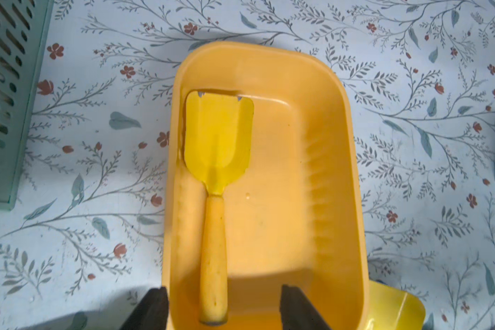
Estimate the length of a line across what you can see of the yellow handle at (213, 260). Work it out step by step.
Physical size: about 2.3 cm
Endpoints: (200, 260), (226, 260)
Size in the image = 226 - 200 = 26 px
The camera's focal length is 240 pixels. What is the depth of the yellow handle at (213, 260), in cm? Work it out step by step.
Depth = focal length * physical size / size in the image = 240 * 2.3 / 26 = 21.2 cm
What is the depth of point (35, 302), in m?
0.200
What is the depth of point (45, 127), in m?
0.228
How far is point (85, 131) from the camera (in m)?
0.235
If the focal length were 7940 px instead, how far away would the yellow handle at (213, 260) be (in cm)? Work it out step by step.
Depth = focal length * physical size / size in the image = 7940 * 2.3 / 26 = 702.4 cm
